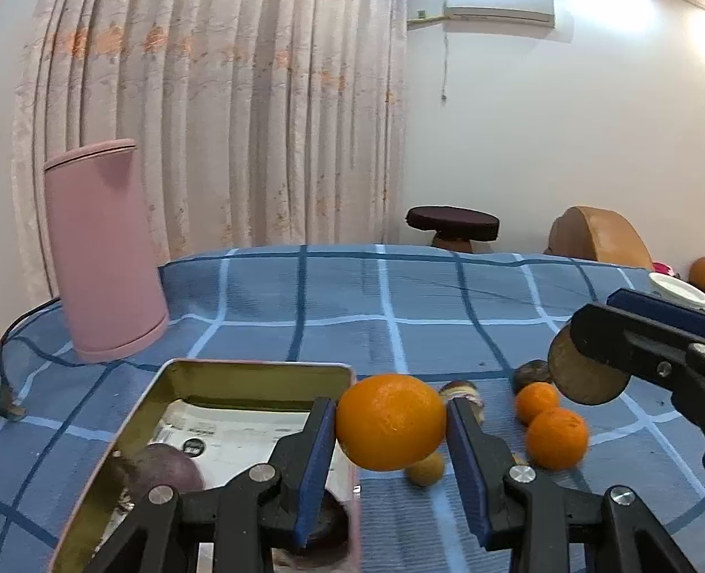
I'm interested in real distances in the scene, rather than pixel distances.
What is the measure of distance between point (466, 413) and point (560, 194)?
2676 mm

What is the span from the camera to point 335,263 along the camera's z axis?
0.455 meters

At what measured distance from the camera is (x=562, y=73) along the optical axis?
185.0cm

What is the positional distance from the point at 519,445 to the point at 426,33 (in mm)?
2917

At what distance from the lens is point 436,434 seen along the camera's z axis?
0.105 m

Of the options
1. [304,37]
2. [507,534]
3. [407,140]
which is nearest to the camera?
[507,534]

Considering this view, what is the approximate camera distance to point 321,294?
0.431 metres

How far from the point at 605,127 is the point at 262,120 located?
7.566ft

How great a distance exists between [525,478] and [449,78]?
2.819 meters

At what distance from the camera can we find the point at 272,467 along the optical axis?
0.076 m

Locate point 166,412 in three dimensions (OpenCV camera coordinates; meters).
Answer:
(-0.150, 0.095, 0.234)

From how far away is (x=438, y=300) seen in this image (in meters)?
0.428

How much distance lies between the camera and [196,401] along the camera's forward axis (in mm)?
261

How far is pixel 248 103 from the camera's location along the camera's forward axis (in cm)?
120.1

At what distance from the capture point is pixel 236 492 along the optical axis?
0.067 m

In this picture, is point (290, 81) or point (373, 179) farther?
point (373, 179)

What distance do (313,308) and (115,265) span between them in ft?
0.785

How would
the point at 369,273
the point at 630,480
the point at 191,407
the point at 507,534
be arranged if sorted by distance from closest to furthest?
the point at 507,534, the point at 630,480, the point at 191,407, the point at 369,273

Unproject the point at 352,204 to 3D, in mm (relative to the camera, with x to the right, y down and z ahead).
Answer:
(-4, -517, 2152)

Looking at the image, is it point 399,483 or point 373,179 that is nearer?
point 399,483

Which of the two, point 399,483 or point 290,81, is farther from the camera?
point 290,81

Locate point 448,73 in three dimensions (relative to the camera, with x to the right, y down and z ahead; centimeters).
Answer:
(68.4, -165.4, 223.7)

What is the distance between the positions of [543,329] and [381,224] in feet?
7.049
